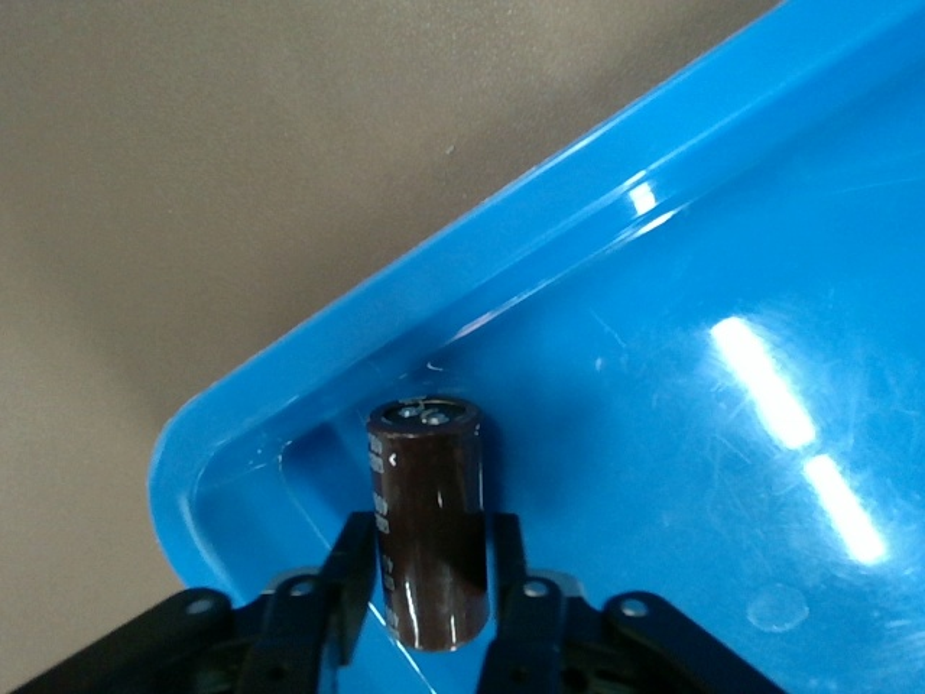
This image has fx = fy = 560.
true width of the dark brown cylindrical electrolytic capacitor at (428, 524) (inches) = 1.1
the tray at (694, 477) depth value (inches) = 6.0
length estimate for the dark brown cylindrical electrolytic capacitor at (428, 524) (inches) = 2.5
